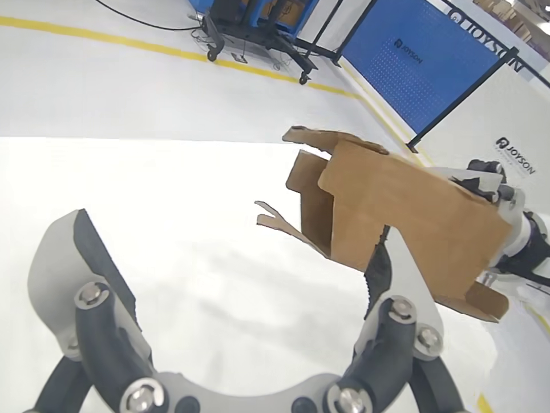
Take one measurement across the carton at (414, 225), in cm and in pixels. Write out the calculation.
Physical span ≈ 16.0 cm
Opposite edges: (289, 175), (492, 257)
Span in pixels = √((492 - 289)² + (257 - 175)²) = 219 px
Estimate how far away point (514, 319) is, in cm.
187.6
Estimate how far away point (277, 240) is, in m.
0.424
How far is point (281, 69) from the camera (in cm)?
250.7
